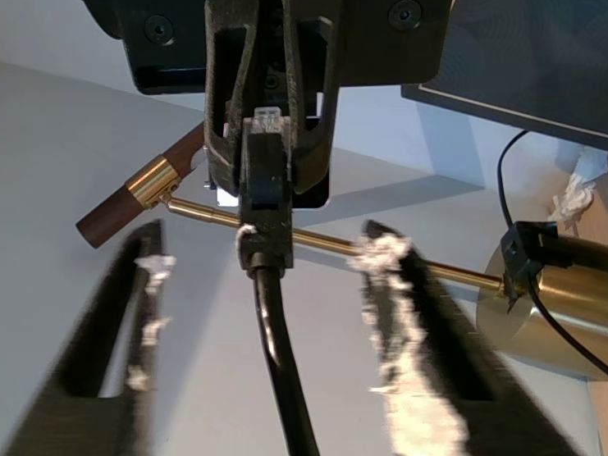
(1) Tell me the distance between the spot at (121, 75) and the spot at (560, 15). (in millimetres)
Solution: 532 millimetres or so.
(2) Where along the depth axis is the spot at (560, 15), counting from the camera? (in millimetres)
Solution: 344 millimetres from the camera.
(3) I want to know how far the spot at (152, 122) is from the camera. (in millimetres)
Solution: It's 668 millimetres away.
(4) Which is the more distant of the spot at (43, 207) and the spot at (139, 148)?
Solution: The spot at (139, 148) is more distant.
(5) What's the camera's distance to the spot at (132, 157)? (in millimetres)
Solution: 613 millimetres.
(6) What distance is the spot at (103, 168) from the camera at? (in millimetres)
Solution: Approximately 590 millimetres.
